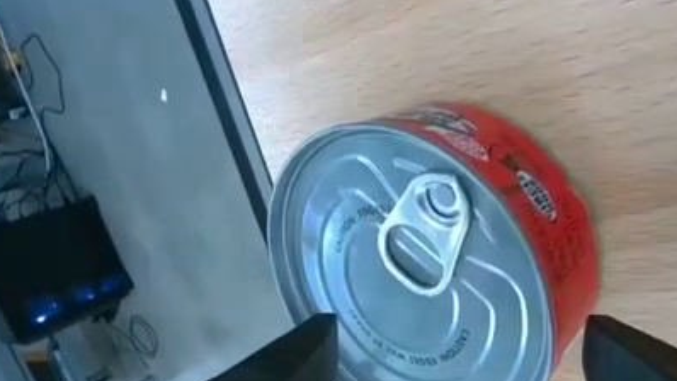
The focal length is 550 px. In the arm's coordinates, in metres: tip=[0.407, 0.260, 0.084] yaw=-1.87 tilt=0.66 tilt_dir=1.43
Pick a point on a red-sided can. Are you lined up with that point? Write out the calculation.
Red-sided can: pixel (429, 293)
Going straight down, the gripper lands at: (502, 305)
Offset right in the image ≈ -0.018 m
Offset up in the image ≈ -0.002 m
Image right, in the arm's axes = (cos(yaw), sin(yaw)) = (cos(-1.87), sin(-1.87)) = (-0.295, -0.956)
Image up, in the arm's axes = (-sin(yaw), cos(yaw)) = (0.956, -0.295)
Move = offset right * image right + offset up * image up = -0.018 * (-0.295, -0.956) + (-0.002) * (0.956, -0.295) = (0.003, 0.018) m
Target = tip + move = (0.407, 0.260) + (0.003, 0.018) = (0.410, 0.278) m
Distance to move = sqrt(0.003^2 + 0.018^2) = 0.018 m
Lined up (within 0.02 m)? 0.018 < 0.02, so yes
